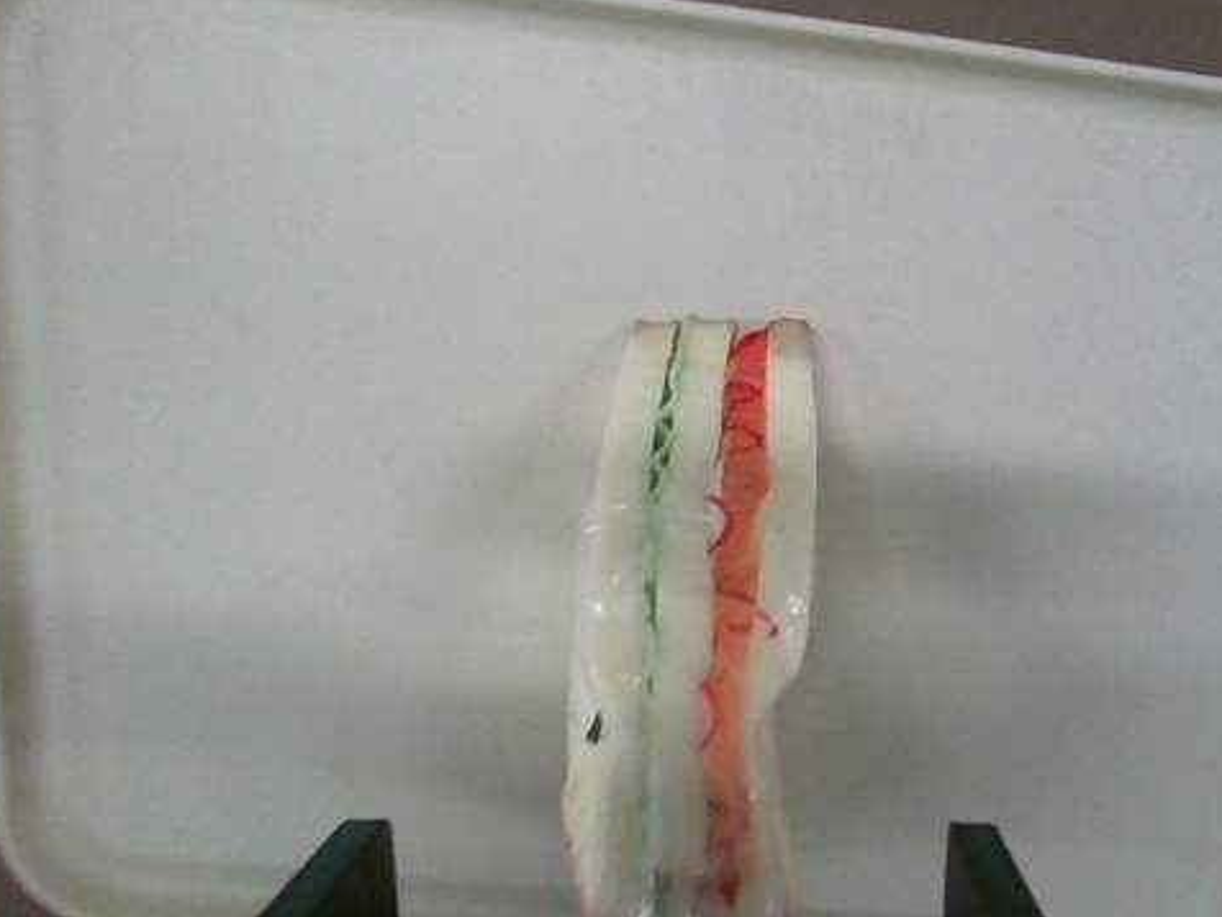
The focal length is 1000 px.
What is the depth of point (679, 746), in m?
0.206
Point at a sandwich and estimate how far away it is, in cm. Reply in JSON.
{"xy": [694, 638], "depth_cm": 20.9}
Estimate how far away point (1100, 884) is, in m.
0.303
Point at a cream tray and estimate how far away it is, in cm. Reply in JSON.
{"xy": [255, 407], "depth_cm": 25.6}
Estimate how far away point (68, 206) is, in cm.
24.1
